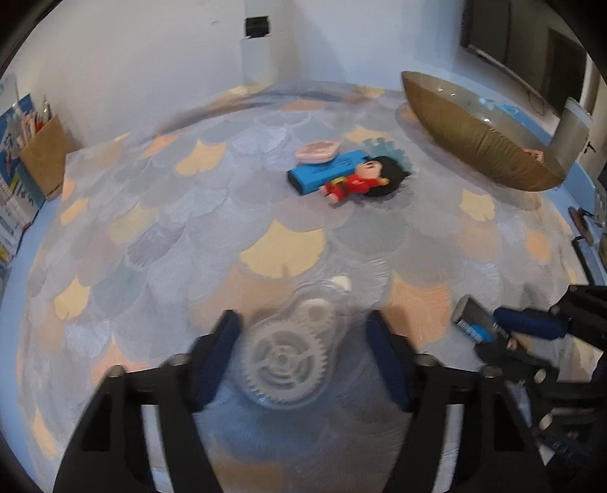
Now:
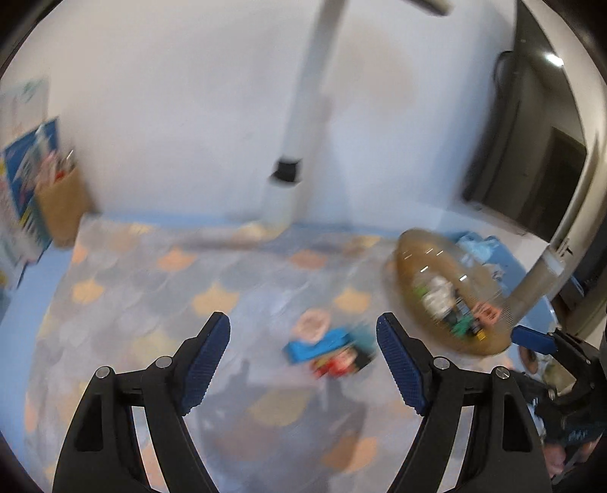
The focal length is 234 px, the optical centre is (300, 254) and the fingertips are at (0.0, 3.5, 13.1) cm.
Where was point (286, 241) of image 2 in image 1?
[276, 96]
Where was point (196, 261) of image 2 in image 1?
[180, 135]
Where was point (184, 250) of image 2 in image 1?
[167, 133]
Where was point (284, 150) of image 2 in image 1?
[247, 14]
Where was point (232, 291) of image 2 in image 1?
[219, 142]
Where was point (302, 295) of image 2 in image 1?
[302, 128]
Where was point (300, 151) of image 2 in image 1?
[264, 11]
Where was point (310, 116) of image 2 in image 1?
out of view
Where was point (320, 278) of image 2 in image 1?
[322, 117]
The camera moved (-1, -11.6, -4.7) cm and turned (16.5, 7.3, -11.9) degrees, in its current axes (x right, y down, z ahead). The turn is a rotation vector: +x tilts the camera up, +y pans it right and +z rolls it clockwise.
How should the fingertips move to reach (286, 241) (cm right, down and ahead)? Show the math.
In image 1: (276, 96)
Lens distortion: too large to triangulate
Depth ≈ 33.9 cm
Right of the camera = (x - centre x) × depth / focal length = (286 - 300) × 33.9 / 234 = -2.0 cm
Down from the camera = (y - centre y) × depth / focal length = (241 - 254) × 33.9 / 234 = -1.9 cm
Offset = (right, down, depth) - fingertips = (-2.0, -1.9, 33.9) - (0.0, 3.5, 13.1) = (-2.0, -5.4, 20.8) cm
Is that point where the fingertips would close? no
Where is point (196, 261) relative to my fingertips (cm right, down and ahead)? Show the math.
In image 1: (180, 135)
Lens distortion: too large to triangulate
Depth ≈ 29.7 cm
Right of the camera ≈ -14.2 cm
Down from the camera ≈ 0.9 cm
Offset = (right, down, depth) - fingertips = (-14.2, 0.9, 29.7) - (0.0, 3.5, 13.1) = (-14.2, -2.6, 16.6) cm
Is that point where the fingertips would close? no
